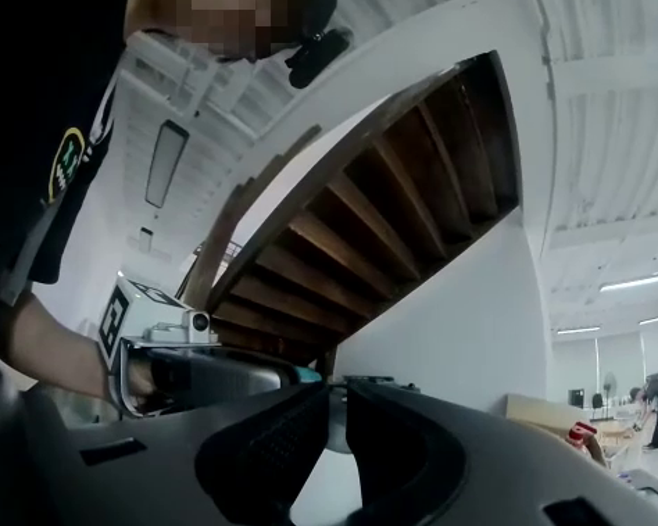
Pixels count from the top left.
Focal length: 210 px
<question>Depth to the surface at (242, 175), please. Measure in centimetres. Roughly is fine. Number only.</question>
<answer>156</answer>
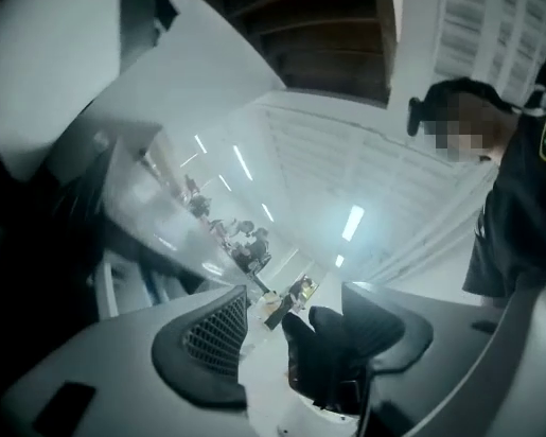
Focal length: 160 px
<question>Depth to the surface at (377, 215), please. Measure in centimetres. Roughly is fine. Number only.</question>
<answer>224</answer>
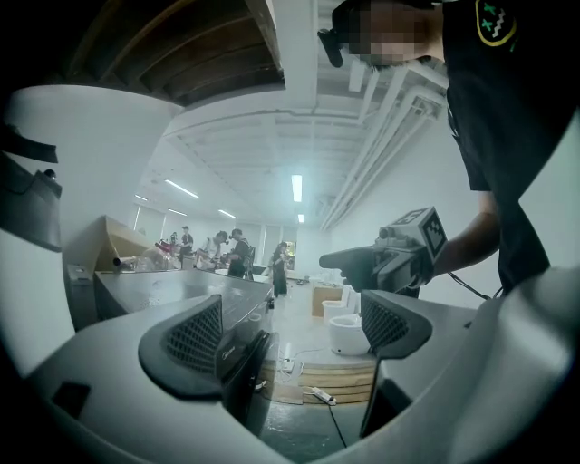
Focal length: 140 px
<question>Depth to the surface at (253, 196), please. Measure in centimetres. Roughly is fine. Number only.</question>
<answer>385</answer>
